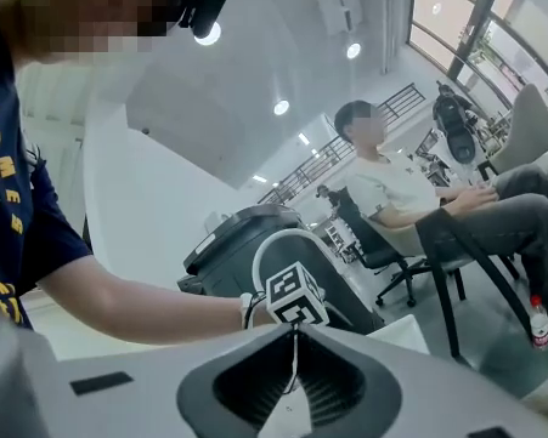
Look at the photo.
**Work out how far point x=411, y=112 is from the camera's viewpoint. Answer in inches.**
161.5

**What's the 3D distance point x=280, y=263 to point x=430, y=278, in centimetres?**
139.0

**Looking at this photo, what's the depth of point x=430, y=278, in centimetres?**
113.8

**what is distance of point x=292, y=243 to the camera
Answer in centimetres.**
71.1

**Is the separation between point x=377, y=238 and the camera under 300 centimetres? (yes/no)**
Yes.

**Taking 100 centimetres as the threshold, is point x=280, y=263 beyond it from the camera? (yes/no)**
No.

